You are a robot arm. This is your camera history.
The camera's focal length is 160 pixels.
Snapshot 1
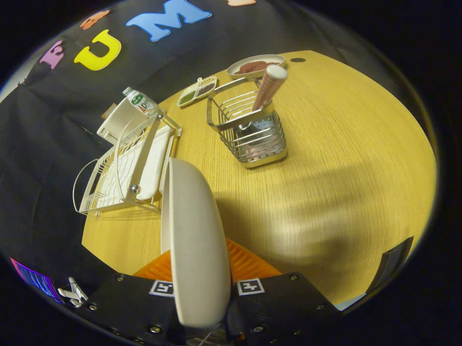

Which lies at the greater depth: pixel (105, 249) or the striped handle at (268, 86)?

I'd go with pixel (105, 249).

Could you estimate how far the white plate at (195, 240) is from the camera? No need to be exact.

It's roughly 7 cm from the lens.

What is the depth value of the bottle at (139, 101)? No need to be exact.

It's about 42 cm away.

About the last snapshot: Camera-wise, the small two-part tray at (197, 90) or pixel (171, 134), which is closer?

The nearer one is pixel (171, 134).

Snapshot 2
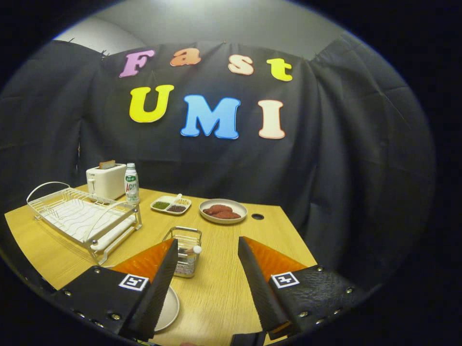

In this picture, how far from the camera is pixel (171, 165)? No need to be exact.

It's about 90 cm away.

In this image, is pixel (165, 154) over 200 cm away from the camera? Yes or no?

No

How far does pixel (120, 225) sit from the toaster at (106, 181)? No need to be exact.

About 27 cm apart.

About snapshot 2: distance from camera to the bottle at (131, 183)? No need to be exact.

The depth is 56 cm.

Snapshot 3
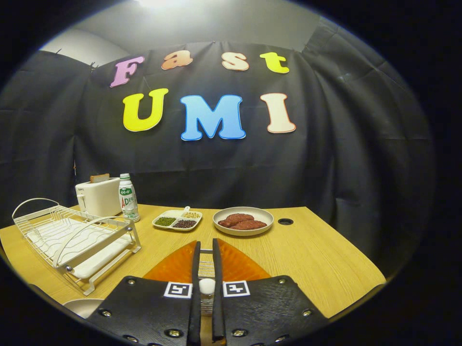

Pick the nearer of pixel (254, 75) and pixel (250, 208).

That would be pixel (250, 208).

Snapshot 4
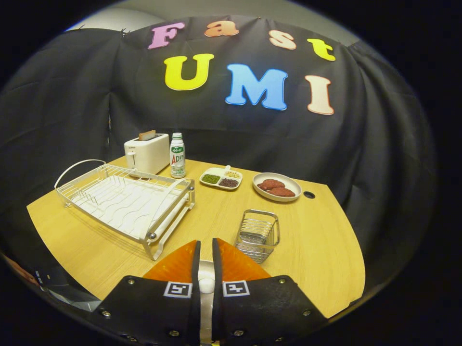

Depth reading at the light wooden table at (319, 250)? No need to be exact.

About 31 cm.

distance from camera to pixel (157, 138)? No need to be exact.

It's 58 cm away.

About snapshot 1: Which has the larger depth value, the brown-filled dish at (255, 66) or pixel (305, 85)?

The brown-filled dish at (255, 66), by depth.

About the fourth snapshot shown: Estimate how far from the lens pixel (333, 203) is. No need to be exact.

55 cm or so.

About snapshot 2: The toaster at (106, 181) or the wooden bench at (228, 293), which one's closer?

The wooden bench is closer.

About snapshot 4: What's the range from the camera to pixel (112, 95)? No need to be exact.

Its depth is about 73 cm.

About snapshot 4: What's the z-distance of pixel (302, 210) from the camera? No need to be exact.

It's about 50 cm away.

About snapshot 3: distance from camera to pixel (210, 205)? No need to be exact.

About 83 cm.

